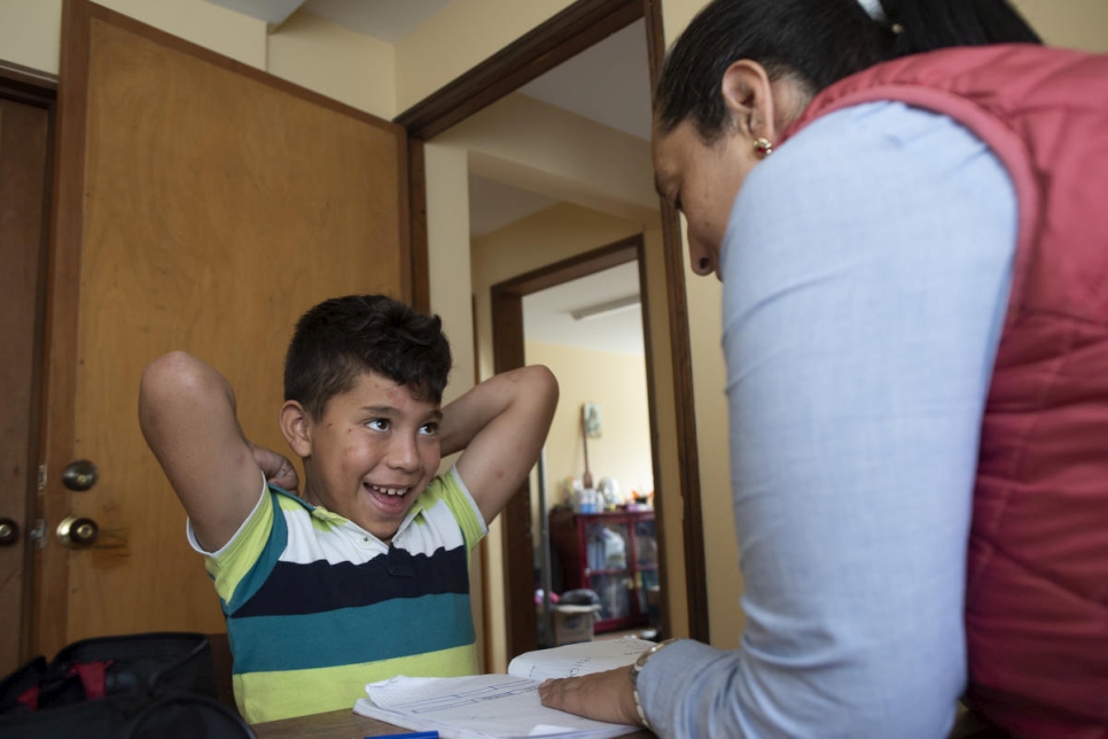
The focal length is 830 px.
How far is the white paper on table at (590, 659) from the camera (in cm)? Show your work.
Endpoints: (507, 670), (654, 646)
True size ~ 16.5 cm
Apparent size = sqrt((654 - 507)**2 + (670 - 646)**2) = 149 px
Depth = focal length * true size / apparent size = 830 * 16.5 / 149 = 91.9 cm
